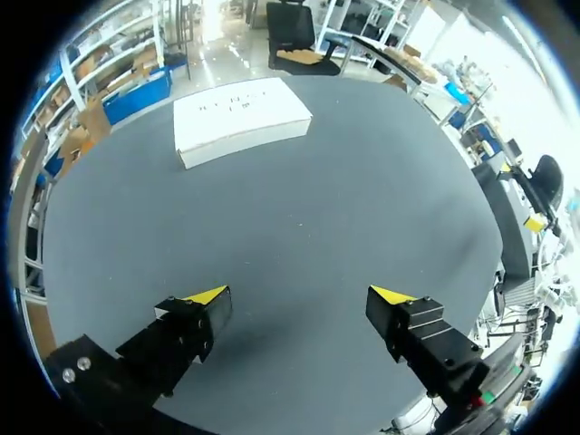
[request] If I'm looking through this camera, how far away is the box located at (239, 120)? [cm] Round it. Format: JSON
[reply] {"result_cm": 24}
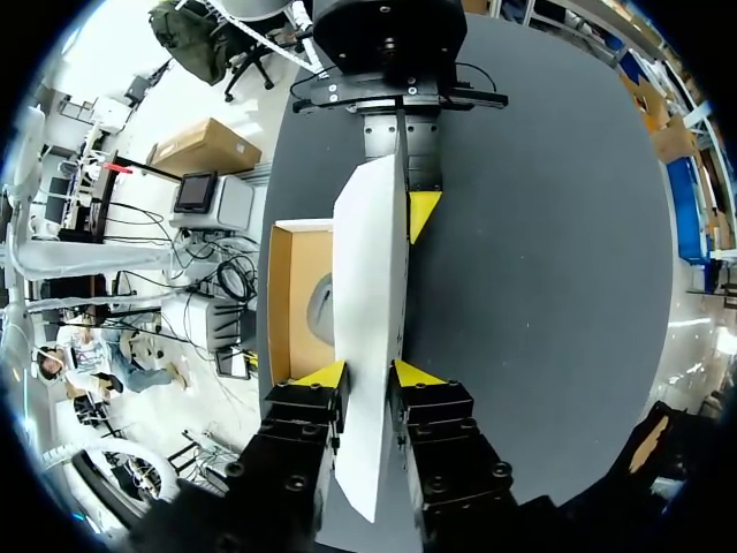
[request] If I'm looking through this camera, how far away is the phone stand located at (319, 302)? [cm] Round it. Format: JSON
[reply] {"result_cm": 27}
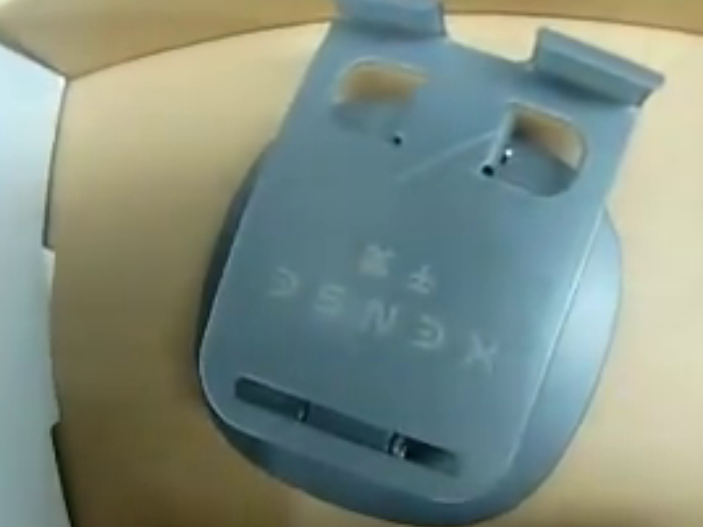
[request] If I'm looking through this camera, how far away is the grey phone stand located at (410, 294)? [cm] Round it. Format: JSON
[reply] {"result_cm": 11}
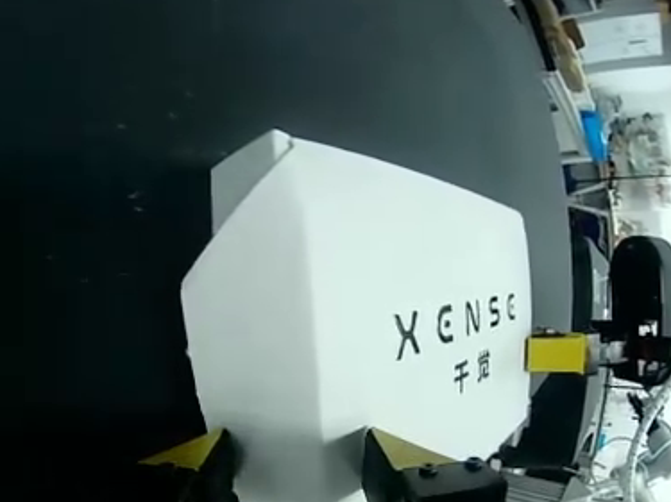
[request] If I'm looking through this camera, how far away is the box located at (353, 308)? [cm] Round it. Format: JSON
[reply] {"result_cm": 11}
